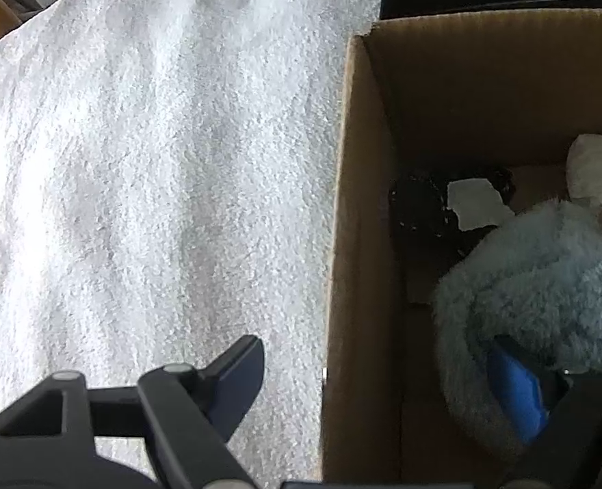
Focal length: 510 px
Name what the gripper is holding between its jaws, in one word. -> Nothing
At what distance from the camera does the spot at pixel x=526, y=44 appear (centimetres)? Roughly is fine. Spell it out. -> Sixteen centimetres
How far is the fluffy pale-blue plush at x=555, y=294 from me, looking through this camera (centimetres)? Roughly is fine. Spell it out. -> Thirteen centimetres
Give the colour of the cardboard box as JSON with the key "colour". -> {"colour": "brown"}
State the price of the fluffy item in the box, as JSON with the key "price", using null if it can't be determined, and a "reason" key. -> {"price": null, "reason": "The price can't be told from the photo."}
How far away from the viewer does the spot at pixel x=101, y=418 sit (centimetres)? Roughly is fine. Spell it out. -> Nine centimetres
